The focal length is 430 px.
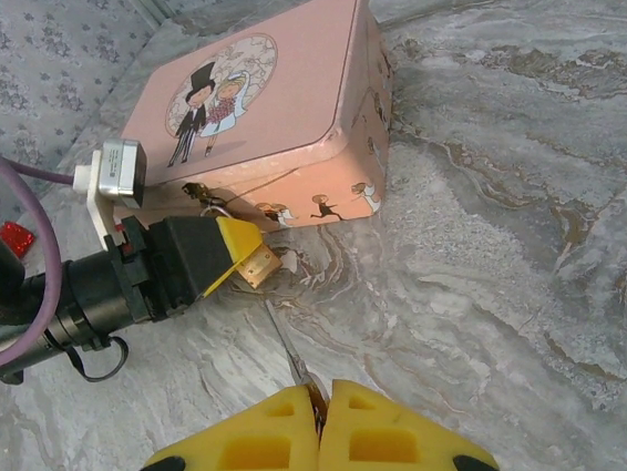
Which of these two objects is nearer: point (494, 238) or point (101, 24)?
point (494, 238)

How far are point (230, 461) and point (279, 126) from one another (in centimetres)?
25.1

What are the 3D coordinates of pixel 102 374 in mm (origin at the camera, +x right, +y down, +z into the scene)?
(-189, 124, 382)

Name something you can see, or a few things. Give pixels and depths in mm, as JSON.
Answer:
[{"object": "thin grey key", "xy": [291, 350], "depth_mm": 295}, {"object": "pink tin box", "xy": [258, 112], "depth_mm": 317}, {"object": "small brass padlock", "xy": [258, 267], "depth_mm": 325}]

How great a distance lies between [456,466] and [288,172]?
247mm

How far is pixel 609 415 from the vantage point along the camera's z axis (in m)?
0.199

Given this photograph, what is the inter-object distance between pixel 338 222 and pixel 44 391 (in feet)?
1.071

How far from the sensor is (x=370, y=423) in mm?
72

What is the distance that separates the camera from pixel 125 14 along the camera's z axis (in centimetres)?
79.5

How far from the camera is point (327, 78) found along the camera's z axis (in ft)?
0.972

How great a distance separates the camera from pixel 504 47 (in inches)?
14.00

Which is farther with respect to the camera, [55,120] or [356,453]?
[55,120]

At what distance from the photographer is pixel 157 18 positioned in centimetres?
82.7

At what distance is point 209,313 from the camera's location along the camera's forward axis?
0.358 meters

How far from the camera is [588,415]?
0.203m

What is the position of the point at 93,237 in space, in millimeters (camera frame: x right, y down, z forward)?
(-262, 3, 513)

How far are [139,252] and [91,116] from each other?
0.561m

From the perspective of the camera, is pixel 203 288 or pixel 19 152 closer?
pixel 203 288
